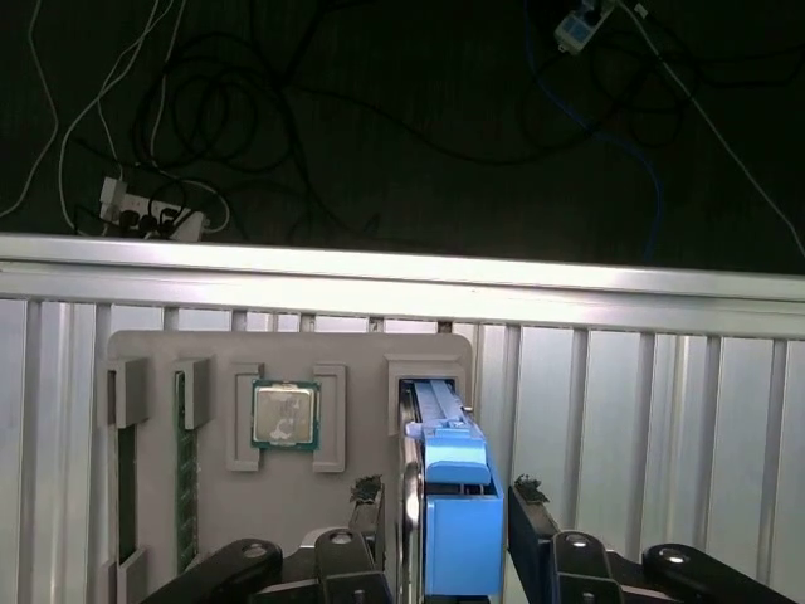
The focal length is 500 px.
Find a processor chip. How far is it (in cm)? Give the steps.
Pixel: (286, 413)
Opposite edges: (252, 413), (319, 415)
Apparent span = √((319 − 252)² + (415 − 413)²) = 67 px
Real span ≈ 3.6 cm
Distance = focal length × real span ÷ apparent span = 500 × 3.6 ÷ 67 = 26.9 cm
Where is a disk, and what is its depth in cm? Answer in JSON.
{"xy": [462, 530], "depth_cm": 13.1}
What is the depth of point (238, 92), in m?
1.085
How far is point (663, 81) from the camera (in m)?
1.090
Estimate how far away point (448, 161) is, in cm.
109.1
